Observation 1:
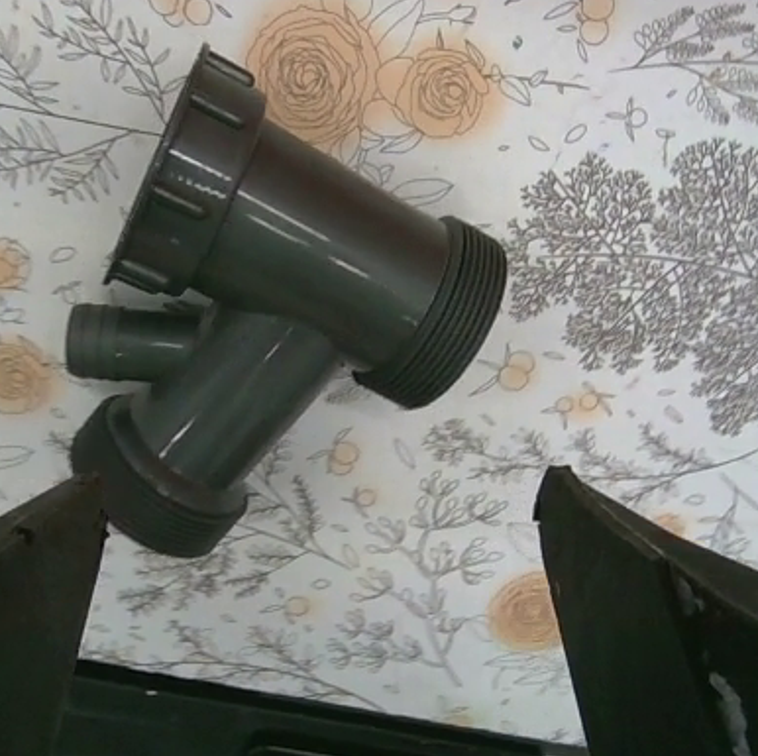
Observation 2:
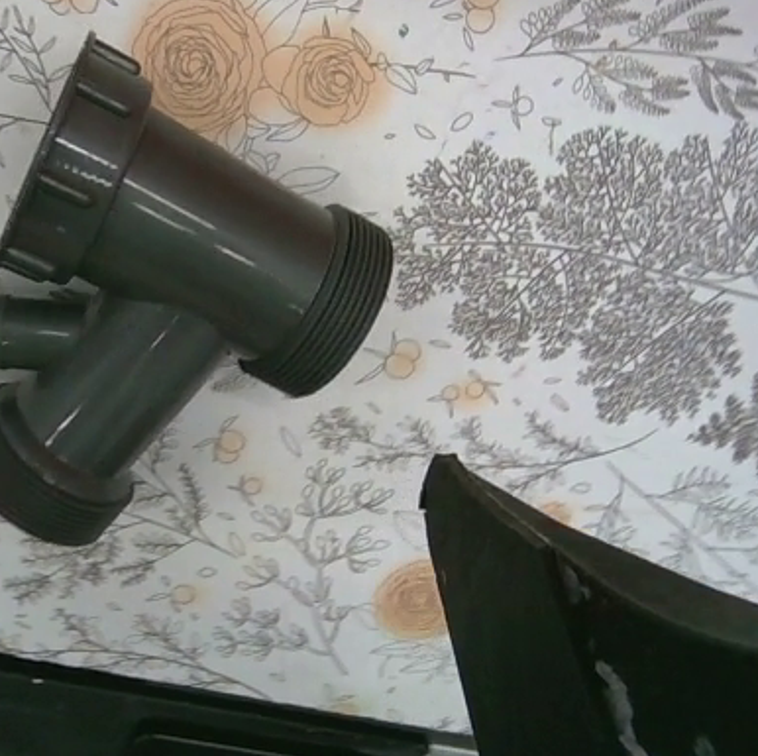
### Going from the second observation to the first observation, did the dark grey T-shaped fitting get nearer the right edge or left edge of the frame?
right edge

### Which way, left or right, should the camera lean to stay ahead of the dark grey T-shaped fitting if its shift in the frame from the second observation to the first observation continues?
right

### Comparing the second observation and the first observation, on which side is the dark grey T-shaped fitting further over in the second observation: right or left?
left

